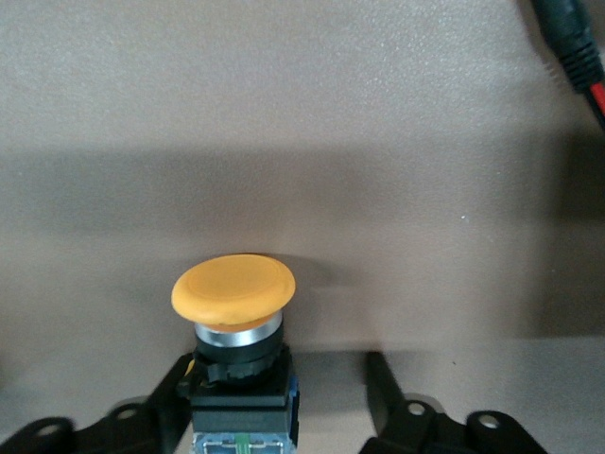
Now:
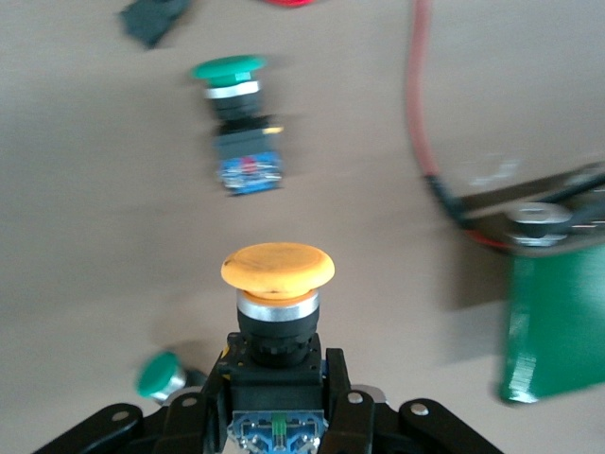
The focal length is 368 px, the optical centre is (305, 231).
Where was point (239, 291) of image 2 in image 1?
moved
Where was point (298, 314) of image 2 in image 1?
moved
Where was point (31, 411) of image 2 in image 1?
out of view
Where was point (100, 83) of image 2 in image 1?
out of view
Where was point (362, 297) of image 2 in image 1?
[301, 240]
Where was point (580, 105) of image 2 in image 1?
out of view
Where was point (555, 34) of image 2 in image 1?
out of view
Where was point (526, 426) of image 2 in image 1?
out of view
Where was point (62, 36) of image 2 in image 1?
out of view
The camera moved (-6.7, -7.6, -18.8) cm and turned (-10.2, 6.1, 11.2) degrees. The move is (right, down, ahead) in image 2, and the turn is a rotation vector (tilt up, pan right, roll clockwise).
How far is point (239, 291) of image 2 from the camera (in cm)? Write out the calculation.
Match in image 1: it moved, so can't triangulate
Depth by eye ~ 12.4 cm
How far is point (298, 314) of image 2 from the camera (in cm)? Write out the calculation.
Match in image 1: it moved, so can't triangulate
Depth by eye ~ 11.9 cm
